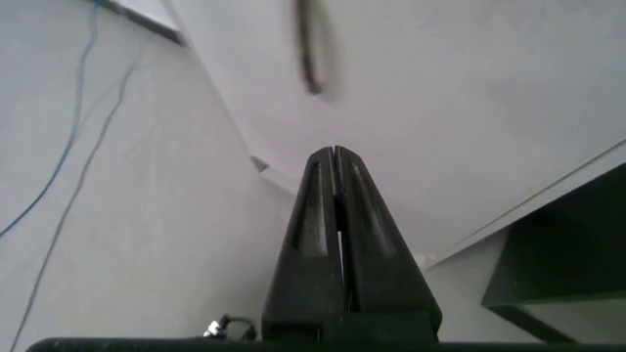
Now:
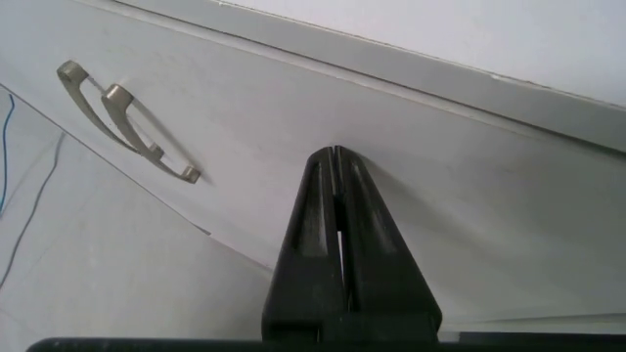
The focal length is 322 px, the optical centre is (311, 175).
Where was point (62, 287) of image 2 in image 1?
[124, 206]
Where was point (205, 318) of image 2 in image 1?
[252, 244]
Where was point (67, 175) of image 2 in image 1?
[131, 110]
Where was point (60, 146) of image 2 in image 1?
[125, 83]
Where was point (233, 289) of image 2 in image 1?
[279, 222]
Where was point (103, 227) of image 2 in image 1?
[163, 157]
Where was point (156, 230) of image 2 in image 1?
[211, 164]
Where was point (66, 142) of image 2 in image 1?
[131, 80]
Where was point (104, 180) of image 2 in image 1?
[165, 116]
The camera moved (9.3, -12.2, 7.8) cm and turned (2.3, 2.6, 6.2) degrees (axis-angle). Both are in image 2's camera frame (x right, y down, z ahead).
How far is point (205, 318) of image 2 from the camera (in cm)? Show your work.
Same point in image 1: (252, 244)
Lens distortion: small
With the camera's turn undone = (252, 244) rotated by (-2.3, -2.6, -6.2) degrees = (245, 265)
Shift in y = 265 - 318 = -53 px
Pixels from centre = 265 - 175 = 90 px
Depth = (focal length · move down - pixels from centre · move ahead) / shift = (322 · (-12.2) - 90 · 7.8) / (-53) = (-3928.4 - 702) / (-53) = -4630.4 / (-53) = 87.4 cm
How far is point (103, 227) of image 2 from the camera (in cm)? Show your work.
Same point in image 1: (163, 157)
Lens distortion: small
With the camera's turn undone = (163, 157) rotated by (-2.3, -2.6, -6.2) degrees = (145, 187)
Shift in x = 145 - 103 = 42 px
Pixels from centre = 145 - 311 = -166 px
Depth = (focal length · move right - pixels from centre · move ahead) / shift = (322 · 9.3 - (-166) · 7.8) / 42 = (2994.6 - (-1294.8)) / 42 = 4289.4 / 42 = 102.1 cm
